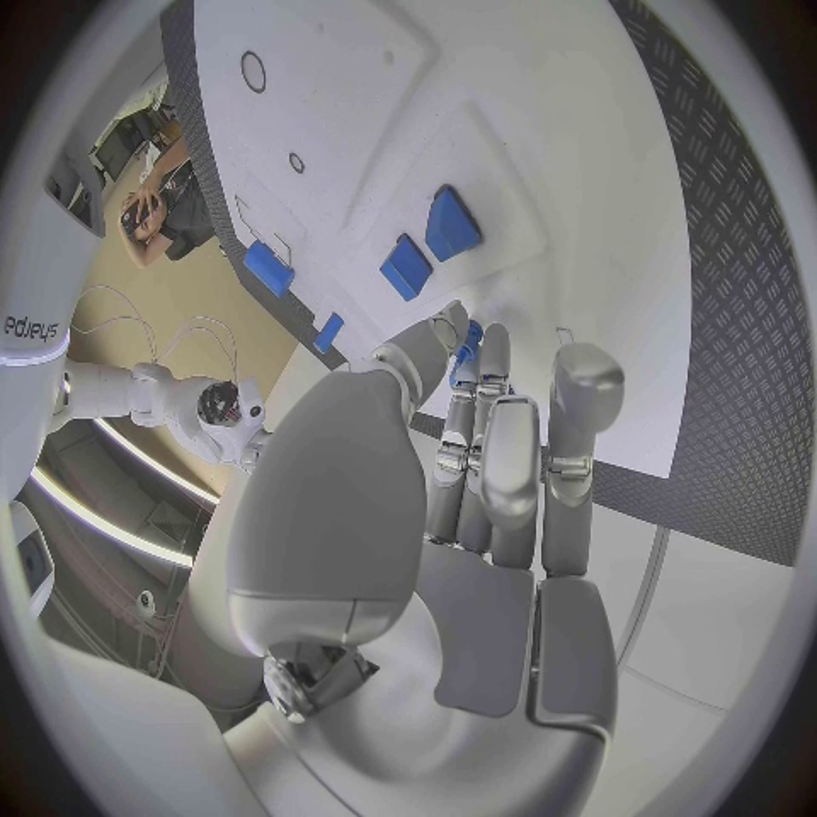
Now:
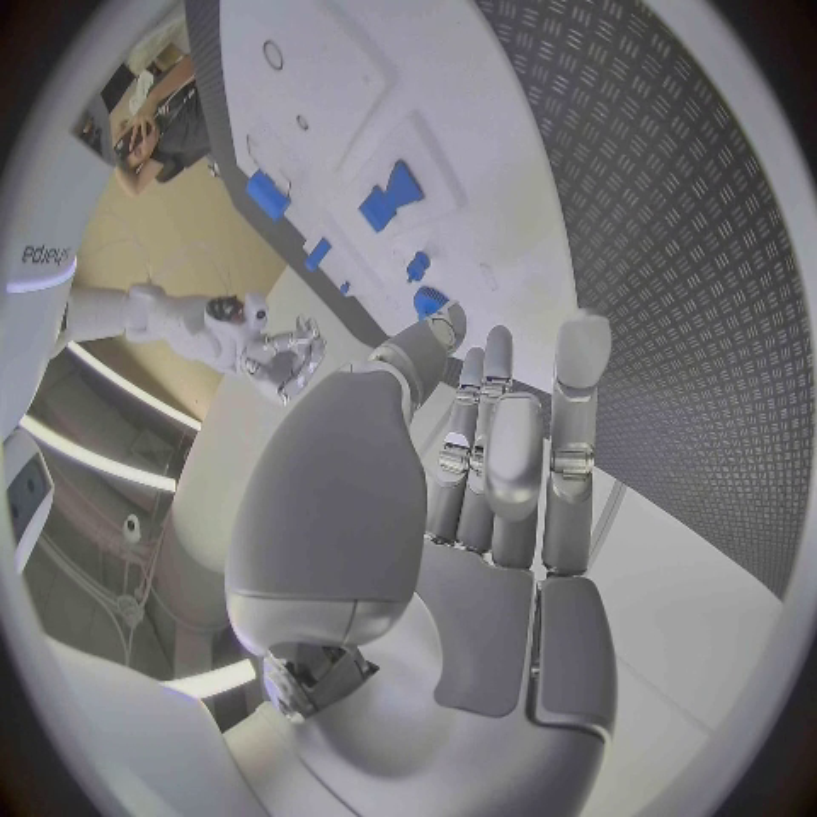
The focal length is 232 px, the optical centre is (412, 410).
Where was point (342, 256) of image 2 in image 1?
[359, 332]
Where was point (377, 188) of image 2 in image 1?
[404, 237]
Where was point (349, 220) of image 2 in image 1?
[366, 288]
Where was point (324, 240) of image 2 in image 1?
[335, 315]
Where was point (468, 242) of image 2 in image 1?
[541, 302]
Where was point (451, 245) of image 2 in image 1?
[514, 309]
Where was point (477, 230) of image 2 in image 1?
[558, 284]
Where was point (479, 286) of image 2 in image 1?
[548, 359]
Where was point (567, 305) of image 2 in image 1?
[672, 372]
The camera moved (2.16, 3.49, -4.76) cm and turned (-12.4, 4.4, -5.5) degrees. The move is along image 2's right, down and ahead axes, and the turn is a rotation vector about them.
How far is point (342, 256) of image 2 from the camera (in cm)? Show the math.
Match in image 1: (359, 332)
Lens distortion: too large to triangulate
Depth ≈ 26.2 cm
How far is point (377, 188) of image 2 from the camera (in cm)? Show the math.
Match in image 1: (404, 237)
Lens distortion: too large to triangulate
Depth ≈ 13.4 cm
